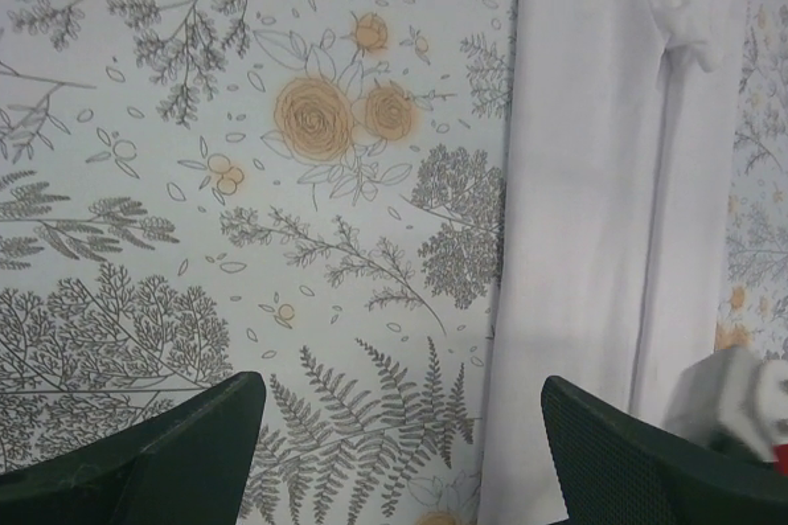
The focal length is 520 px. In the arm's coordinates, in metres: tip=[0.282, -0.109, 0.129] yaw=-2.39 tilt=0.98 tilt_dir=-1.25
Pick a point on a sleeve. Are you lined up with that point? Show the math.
Sleeve: at (692, 25)
Where the gripper would land if lowered straight down: (277, 355)
Gap right in the image ≈ 0.313 m
Gap up in the image ≈ 0.236 m
Image right, in the arm's axes = (cos(yaw), sin(yaw)) = (cos(-2.39), sin(-2.39)) = (-0.731, -0.683)
Image up, in the arm's axes = (-sin(yaw), cos(yaw)) = (0.683, -0.731)
Move = gap right · image right + gap up · image up = 0.313 · (-0.731, -0.683) + 0.236 · (0.683, -0.731) = (-0.068, -0.386) m
Goal = tip + move = (0.282, -0.109) + (-0.068, -0.386) = (0.214, -0.495) m
Length of the move = √((-0.068)² + (-0.386)²) = 0.392 m
Lined up (within 0.02 m)? 0.392 ≥ 0.02, so no
